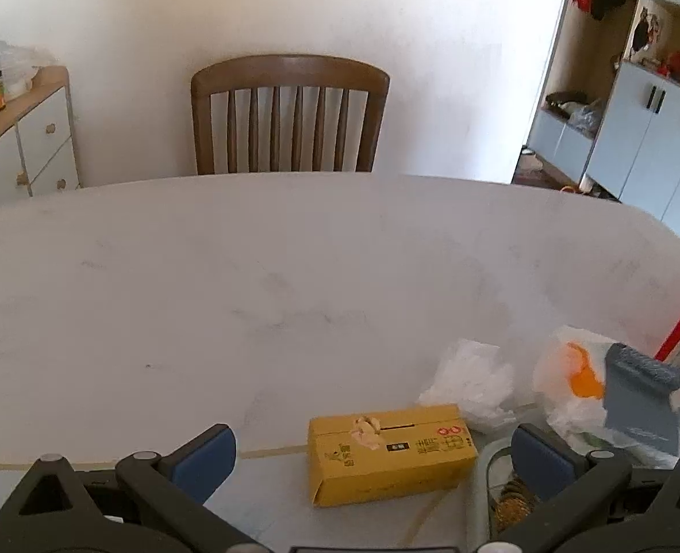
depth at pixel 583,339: 7.4 inches
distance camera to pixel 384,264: 13.0 inches
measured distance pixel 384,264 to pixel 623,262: 10.8 inches
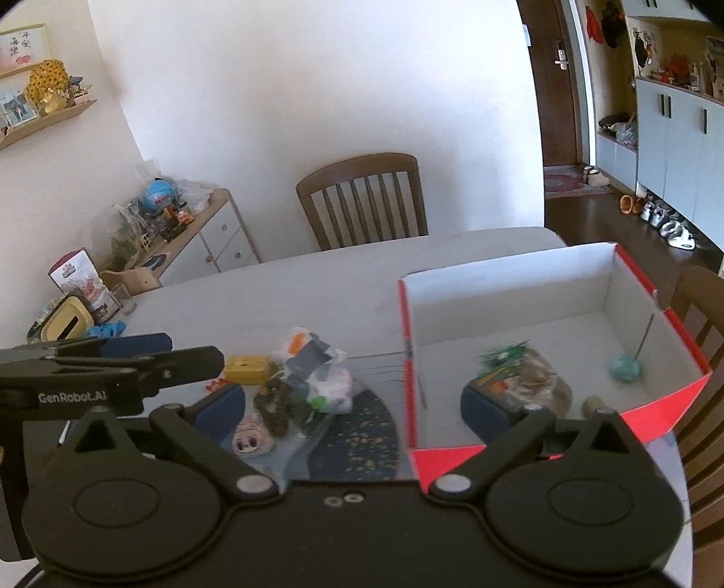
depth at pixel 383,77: 38.7 inches
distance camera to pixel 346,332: 19.7 inches
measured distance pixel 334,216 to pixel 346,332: 34.3 inches
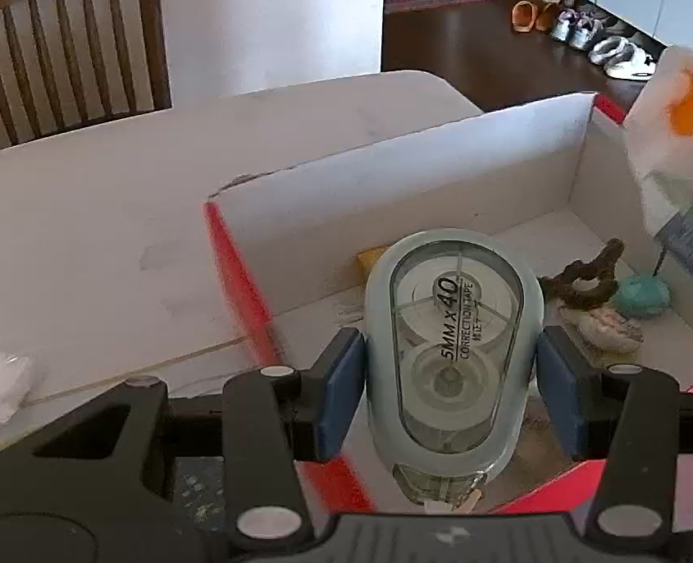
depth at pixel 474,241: 6.7 inches
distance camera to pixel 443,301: 6.3 inches
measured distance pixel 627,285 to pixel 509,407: 11.6 inches
